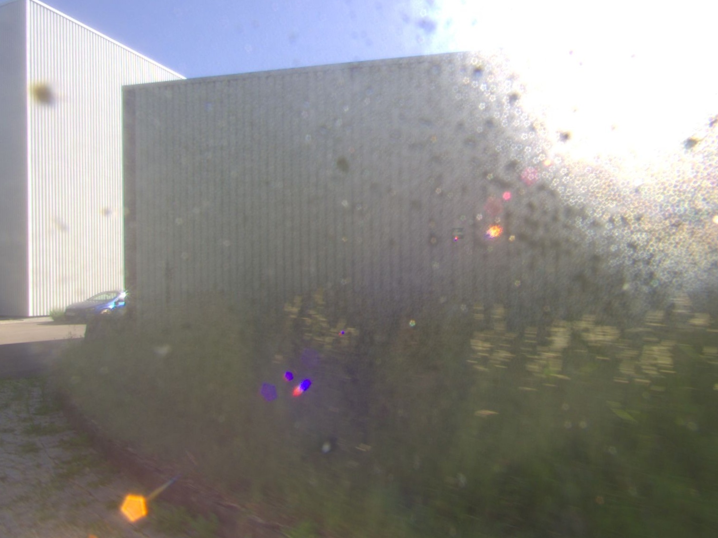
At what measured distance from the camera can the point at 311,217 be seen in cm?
885

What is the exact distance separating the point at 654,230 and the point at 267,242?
6648 millimetres

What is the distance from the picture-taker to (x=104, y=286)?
2608cm

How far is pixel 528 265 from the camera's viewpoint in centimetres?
706

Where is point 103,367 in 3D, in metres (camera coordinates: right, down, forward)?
(-3.67, 1.38, 6.99)

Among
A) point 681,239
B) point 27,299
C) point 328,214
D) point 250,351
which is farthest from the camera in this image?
point 27,299

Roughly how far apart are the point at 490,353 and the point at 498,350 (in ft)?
0.30

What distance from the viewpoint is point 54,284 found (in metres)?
23.8

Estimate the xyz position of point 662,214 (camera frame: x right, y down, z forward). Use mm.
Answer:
(4303, -747, 6284)

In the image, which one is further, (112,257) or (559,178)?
(112,257)

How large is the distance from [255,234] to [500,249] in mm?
4806

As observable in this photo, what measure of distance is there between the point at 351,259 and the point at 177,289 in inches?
161

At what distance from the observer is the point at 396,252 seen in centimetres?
804

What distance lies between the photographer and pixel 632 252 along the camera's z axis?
646 cm

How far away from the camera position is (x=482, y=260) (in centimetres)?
736

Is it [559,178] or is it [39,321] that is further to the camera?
[39,321]

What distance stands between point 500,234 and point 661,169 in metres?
2.39

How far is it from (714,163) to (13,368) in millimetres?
11944

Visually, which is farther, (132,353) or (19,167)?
(19,167)

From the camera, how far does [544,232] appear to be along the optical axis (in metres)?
6.97

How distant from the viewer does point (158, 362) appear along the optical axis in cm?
577

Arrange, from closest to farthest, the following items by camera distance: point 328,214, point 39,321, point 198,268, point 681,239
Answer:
point 681,239 < point 328,214 < point 198,268 < point 39,321

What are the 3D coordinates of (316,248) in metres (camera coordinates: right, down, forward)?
(-0.76, -0.36, 8.72)
